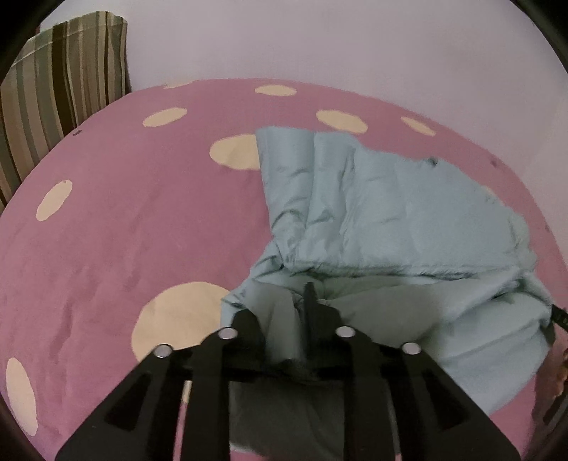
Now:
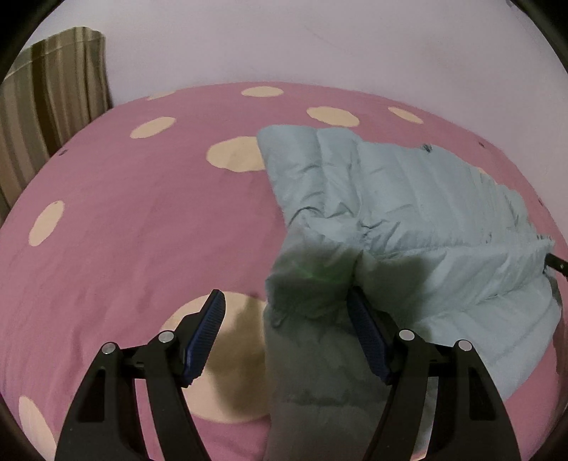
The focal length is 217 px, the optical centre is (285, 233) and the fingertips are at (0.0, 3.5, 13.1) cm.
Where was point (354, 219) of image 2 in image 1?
[337, 226]
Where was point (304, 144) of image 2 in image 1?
[299, 148]
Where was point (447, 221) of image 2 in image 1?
[434, 238]
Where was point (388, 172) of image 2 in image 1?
[382, 182]
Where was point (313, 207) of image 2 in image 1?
[297, 211]
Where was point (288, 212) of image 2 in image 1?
[273, 213]
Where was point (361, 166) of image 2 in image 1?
[354, 174]
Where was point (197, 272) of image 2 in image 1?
[182, 260]
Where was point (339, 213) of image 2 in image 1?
[323, 219]
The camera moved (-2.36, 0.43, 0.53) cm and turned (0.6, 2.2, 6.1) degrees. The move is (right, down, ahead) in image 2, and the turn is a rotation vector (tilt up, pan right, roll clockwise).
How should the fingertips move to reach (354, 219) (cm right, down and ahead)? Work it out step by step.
Same point in image 1: (337, 226)
Lens distortion: too large to triangulate
Depth by eye ≈ 17.6 cm
Right of the camera ≈ 5.8 cm
Down from the camera ≈ -1.2 cm
From the fingertips = (right, down, depth) - fingertips = (5.8, -1.2, 17.6) - (0.0, 3.5, 13.1) = (5.8, -4.7, 4.5) cm
If I closed now, would that point be between the fingertips? no
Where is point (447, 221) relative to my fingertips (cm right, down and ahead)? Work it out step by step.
Same point in image 1: (434, 238)
Lens distortion: too large to triangulate
Depth by eye ≈ 18.7 cm
Right of the camera ≈ 17.6 cm
Down from the camera ≈ -1.4 cm
From the fingertips = (right, down, depth) - fingertips = (17.6, -1.4, 18.7) - (0.0, 3.5, 13.1) = (17.6, -4.9, 5.6) cm
If I closed now, would that point be between the fingertips? no
